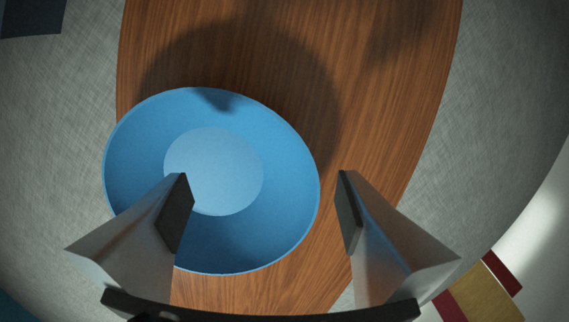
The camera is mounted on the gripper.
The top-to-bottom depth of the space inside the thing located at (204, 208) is 4 centimeters.
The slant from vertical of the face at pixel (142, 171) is 43°.
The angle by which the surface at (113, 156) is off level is 62°.
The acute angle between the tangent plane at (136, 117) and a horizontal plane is 61°.
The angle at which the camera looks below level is 62°.
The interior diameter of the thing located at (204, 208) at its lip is 13 centimeters.
